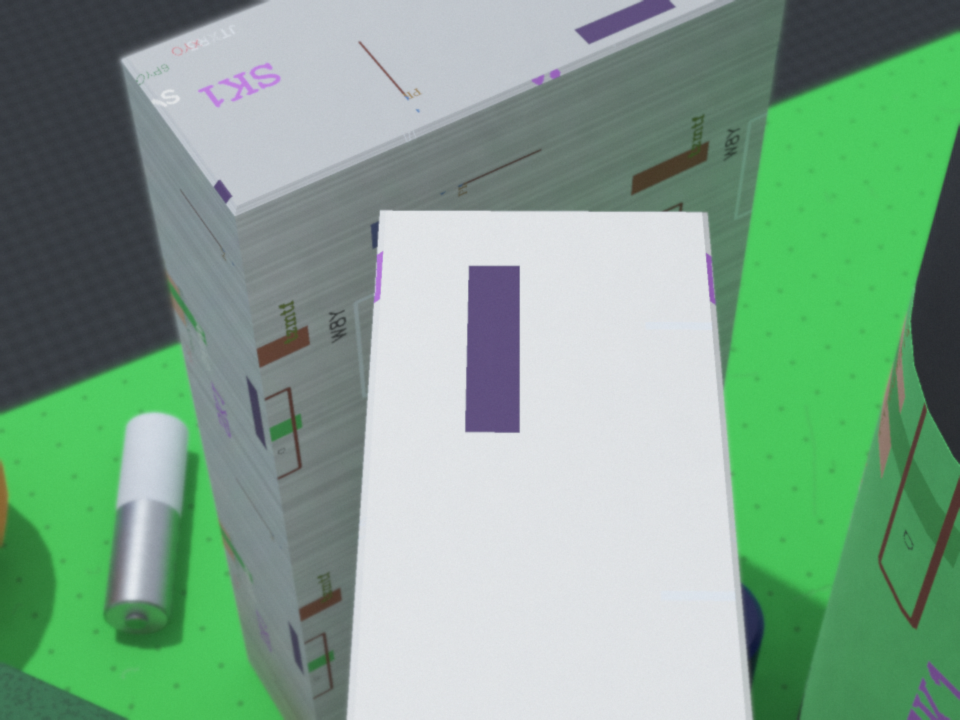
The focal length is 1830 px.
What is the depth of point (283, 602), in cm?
32.6
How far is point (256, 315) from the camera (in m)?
0.256
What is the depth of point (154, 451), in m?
0.410
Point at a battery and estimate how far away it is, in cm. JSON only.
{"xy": [146, 525], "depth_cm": 39.7}
